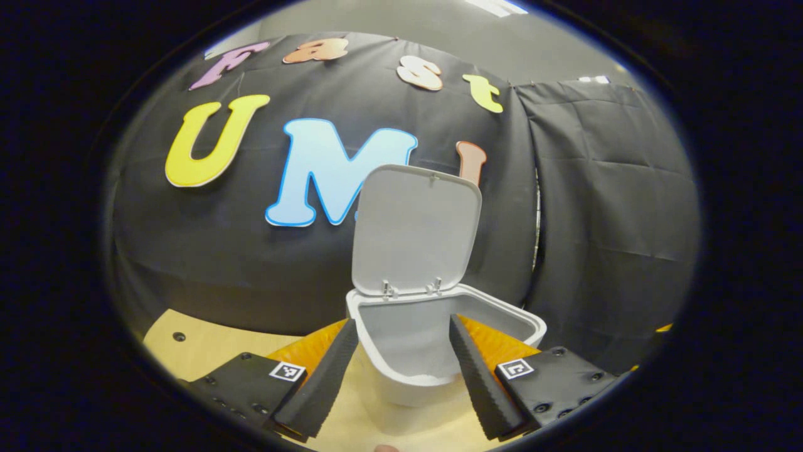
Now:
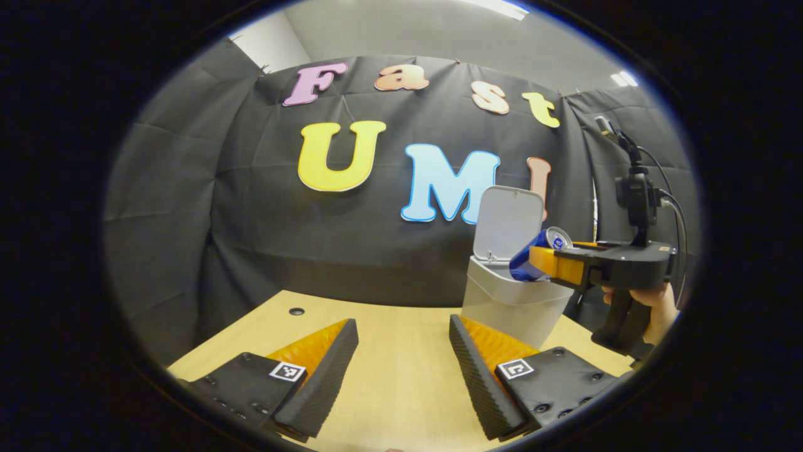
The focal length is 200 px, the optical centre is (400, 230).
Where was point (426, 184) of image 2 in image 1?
[304, 173]
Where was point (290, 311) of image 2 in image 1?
[174, 336]
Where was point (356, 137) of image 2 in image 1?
[230, 115]
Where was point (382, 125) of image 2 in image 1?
[266, 99]
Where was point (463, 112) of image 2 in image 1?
[380, 84]
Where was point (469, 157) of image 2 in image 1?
[373, 135]
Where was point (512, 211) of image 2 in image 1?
[426, 207]
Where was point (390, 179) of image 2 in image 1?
[261, 168]
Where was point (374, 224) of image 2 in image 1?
[235, 230]
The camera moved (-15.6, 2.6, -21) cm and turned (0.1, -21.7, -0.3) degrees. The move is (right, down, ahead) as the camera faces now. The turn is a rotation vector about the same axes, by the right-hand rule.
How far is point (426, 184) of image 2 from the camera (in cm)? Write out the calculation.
Match in image 1: (304, 173)
Lens distortion: too large to triangulate
Depth by eye: about 71.9 cm
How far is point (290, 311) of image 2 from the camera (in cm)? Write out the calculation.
Match in image 1: (174, 336)
Lens distortion: too large to triangulate
Depth by eye: about 60.4 cm
